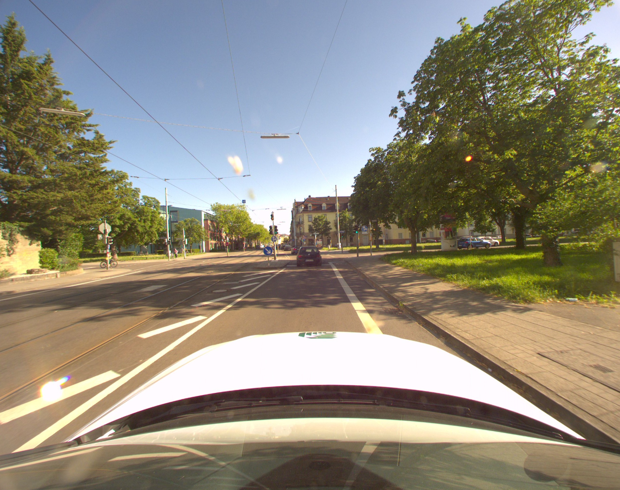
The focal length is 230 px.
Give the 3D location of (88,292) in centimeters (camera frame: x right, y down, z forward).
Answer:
(-850, 181, 874)

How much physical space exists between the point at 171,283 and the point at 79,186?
14026 mm

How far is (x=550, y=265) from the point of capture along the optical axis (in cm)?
874

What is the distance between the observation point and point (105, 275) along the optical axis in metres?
16.4

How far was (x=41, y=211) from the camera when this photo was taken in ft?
52.6

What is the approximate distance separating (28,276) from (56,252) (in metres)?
5.43

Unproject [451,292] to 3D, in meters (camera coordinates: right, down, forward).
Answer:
(3.65, 1.27, 6.16)

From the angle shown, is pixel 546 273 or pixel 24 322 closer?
pixel 24 322

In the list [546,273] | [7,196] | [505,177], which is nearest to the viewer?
[546,273]

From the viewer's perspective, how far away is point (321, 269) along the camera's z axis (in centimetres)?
1337

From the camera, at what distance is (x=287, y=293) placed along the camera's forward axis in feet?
23.9

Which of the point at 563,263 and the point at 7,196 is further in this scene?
the point at 7,196

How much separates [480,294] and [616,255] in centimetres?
387

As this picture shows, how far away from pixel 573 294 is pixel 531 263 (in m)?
6.23

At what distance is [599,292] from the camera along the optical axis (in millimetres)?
5515

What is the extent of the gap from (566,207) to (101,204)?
2743 cm

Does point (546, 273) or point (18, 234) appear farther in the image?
point (18, 234)

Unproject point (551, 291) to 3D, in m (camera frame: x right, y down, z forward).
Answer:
(5.62, 1.12, 5.49)

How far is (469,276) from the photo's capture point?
24.8 ft

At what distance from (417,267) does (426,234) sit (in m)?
74.3

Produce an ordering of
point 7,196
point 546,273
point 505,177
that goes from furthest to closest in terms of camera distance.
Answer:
point 7,196
point 505,177
point 546,273

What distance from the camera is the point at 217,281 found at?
10136 mm

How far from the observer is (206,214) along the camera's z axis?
255ft
